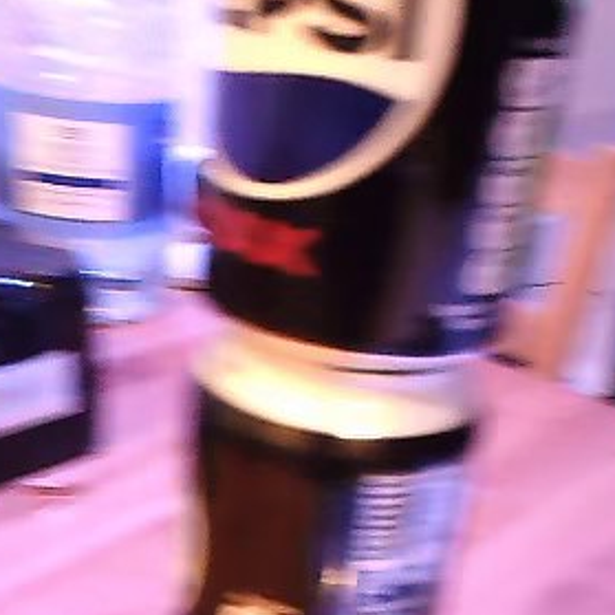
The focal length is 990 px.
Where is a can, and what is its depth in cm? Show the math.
Position in the image: (391, 58)
Opposite edges: (217, 125), (549, 145)
Size in pixels = sqrt((549 - 217)^2 + (145 - 125)^2) = 333 px
True size: about 5.7 cm
Distance from the camera = focal length * true size / size in pixels = 990 * 5.7 / 333 = 16.9 cm
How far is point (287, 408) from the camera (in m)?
0.189
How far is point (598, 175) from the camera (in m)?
0.831
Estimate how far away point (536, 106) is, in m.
0.164
